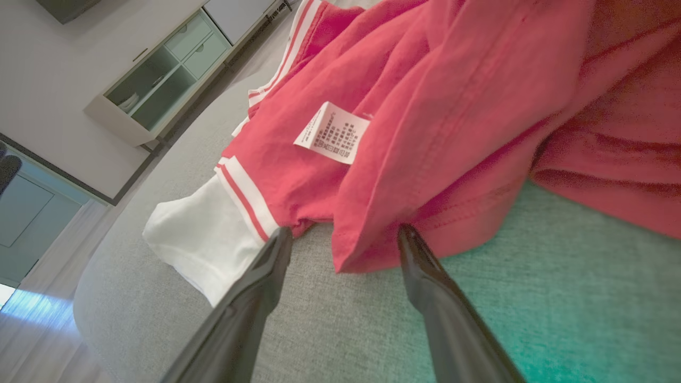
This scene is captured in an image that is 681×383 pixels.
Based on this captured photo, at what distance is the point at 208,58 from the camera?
1928mm

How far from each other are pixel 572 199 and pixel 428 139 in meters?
0.06

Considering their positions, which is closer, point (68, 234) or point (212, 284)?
point (212, 284)

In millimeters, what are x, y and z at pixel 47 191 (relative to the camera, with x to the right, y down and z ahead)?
(-2179, -154, 1838)

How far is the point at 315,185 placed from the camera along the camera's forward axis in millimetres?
140

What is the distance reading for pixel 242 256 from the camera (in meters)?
0.15

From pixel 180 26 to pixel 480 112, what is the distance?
2.38 meters

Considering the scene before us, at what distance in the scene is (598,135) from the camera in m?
0.08

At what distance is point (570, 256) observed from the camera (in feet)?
0.26

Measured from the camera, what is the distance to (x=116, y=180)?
5.714 ft

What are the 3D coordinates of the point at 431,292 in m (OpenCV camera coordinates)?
(0.026, 0.023, 0.075)

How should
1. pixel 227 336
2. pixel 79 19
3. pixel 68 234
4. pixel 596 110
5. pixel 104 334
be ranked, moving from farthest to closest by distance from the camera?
pixel 68 234, pixel 79 19, pixel 104 334, pixel 596 110, pixel 227 336

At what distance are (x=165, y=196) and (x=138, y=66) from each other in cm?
194.0

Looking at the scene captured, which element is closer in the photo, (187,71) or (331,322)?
(331,322)

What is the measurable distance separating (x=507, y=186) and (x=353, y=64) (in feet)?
0.36

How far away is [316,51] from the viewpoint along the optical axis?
0.22 m

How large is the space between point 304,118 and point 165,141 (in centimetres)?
205.3

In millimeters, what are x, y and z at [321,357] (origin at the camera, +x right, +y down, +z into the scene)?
(-8, 62, 111)

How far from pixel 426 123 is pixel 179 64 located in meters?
2.28

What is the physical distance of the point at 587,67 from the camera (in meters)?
0.07

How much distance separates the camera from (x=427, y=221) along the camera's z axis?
0.324 feet

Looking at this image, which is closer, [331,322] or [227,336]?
[227,336]

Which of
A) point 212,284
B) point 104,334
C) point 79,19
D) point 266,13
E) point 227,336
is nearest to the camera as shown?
point 227,336
